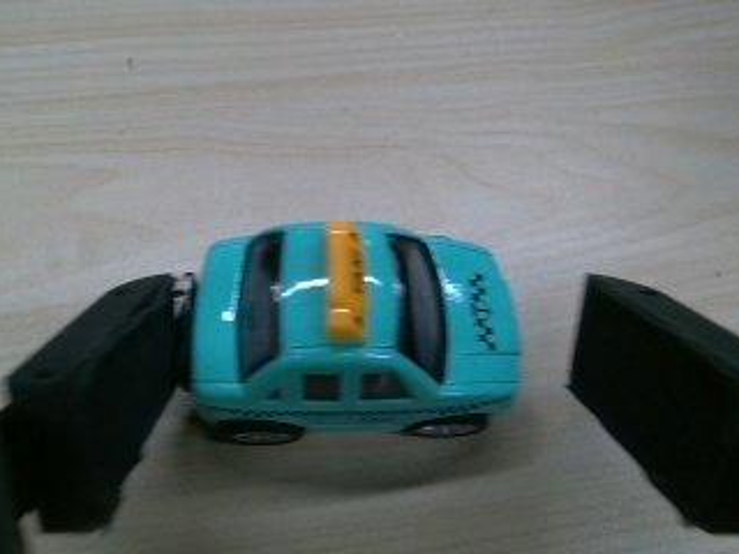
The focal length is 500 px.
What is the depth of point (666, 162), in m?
0.142
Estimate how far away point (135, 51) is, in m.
0.160
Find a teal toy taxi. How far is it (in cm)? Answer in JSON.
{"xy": [356, 328], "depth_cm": 7.2}
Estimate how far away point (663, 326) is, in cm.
7.0
